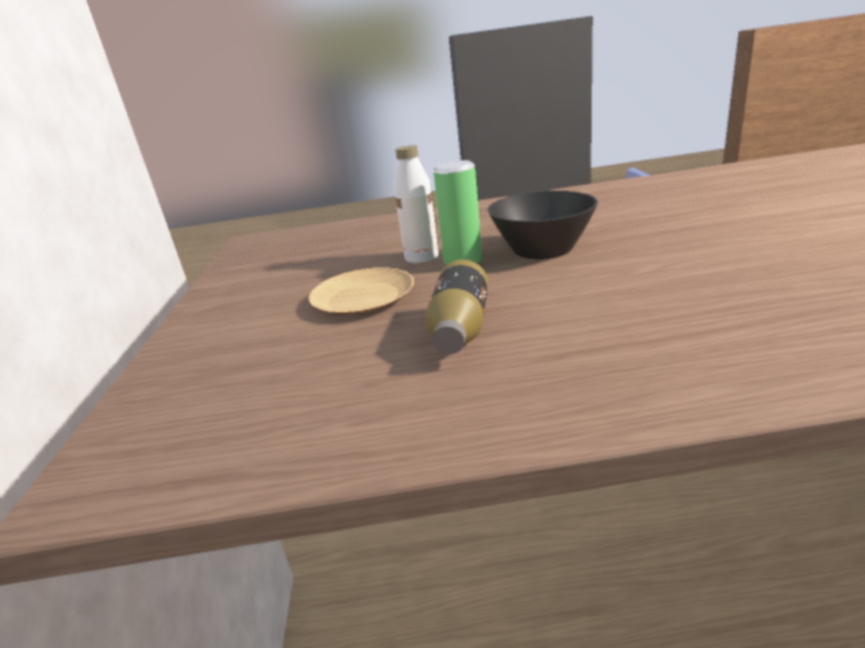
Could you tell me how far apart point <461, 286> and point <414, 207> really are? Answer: 9.4 inches
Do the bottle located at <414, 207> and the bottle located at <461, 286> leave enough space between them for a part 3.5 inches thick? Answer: Yep
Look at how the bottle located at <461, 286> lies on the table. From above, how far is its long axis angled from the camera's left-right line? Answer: 81°
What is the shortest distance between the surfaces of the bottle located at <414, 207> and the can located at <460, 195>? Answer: 0.9 inches
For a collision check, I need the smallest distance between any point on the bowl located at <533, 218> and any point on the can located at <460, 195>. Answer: 0.6 inches
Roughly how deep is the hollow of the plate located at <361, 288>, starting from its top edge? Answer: 0.5 inches
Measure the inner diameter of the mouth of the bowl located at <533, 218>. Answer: 5.5 inches
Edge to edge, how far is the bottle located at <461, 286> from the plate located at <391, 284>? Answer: 1.8 inches
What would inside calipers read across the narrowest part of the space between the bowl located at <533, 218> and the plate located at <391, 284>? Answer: 5.3 inches
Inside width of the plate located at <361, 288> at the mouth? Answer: 5.0 inches
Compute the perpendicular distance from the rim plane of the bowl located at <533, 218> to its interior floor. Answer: 2.4 inches
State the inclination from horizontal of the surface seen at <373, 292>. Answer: 0°
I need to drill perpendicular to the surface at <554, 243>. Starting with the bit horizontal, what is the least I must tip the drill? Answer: 30°
